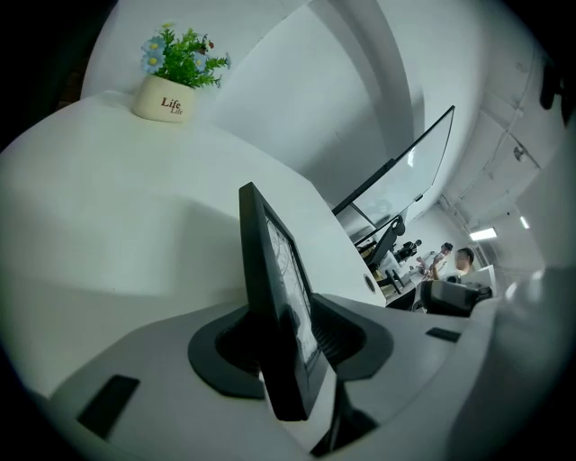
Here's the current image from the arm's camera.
The spot at x=301, y=161 is at a depth of 73.4 cm.
The Euclidean distance from the spot at x=416, y=204 to the spot at x=385, y=131 measures 225.9 cm.
From the spot at x=396, y=219 to the spot at x=379, y=274 it is 60.7 cm.
Looking through the camera, the spot at x=416, y=204 is about 206.6 cm away.
The spot at x=238, y=112 has a depth from the camera of 41.7 cm.
Depth comparison of the spot at x=182, y=261 and the spot at x=396, y=219: the farther is the spot at x=396, y=219.
The spot at x=238, y=112 and the spot at x=301, y=161 are 42.0 cm apart.
Relative to the camera, the spot at x=385, y=131 sits at a depth of 70.7 cm.
